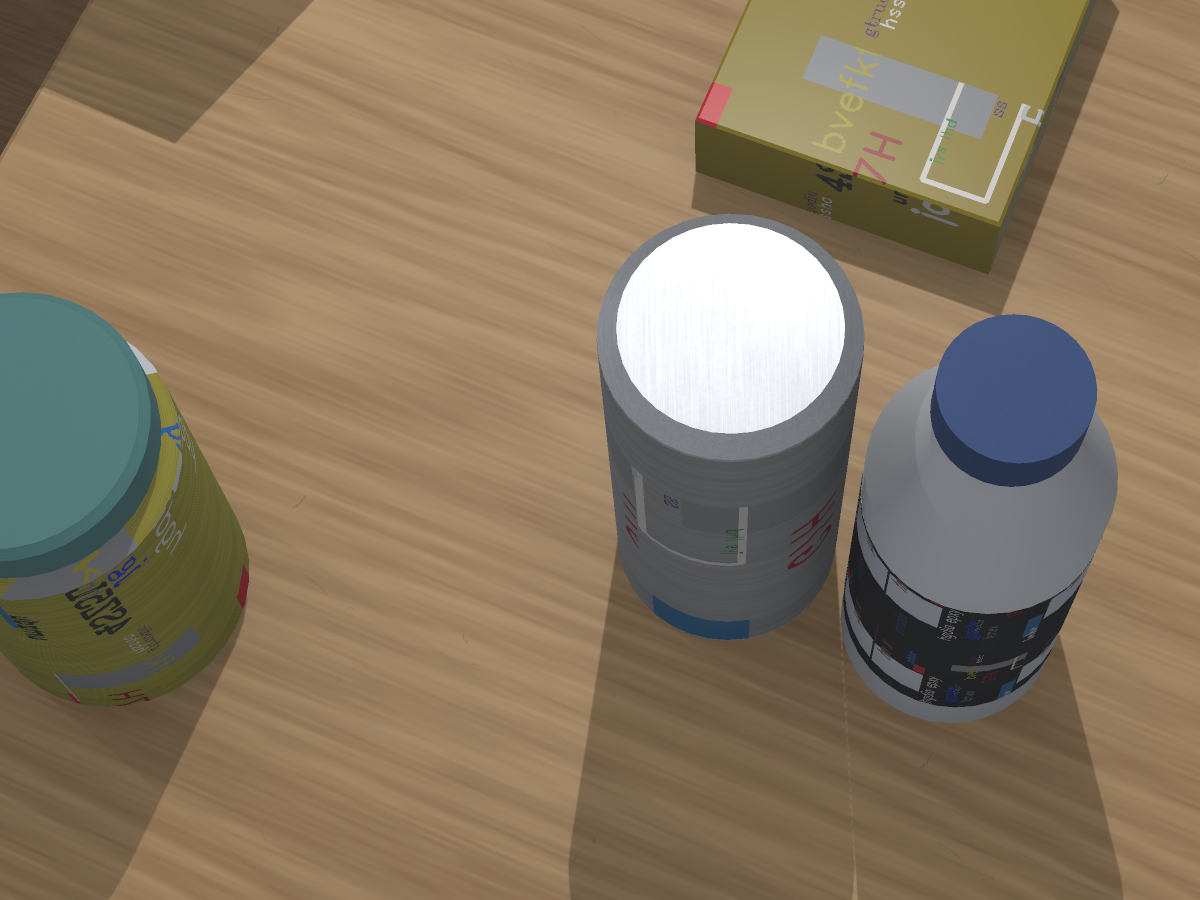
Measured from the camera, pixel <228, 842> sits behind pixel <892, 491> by 96 mm.
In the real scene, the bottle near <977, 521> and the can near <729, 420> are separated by 52 mm, point to point.
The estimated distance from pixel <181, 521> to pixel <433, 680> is 93 mm.
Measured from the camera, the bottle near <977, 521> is 500 mm away.
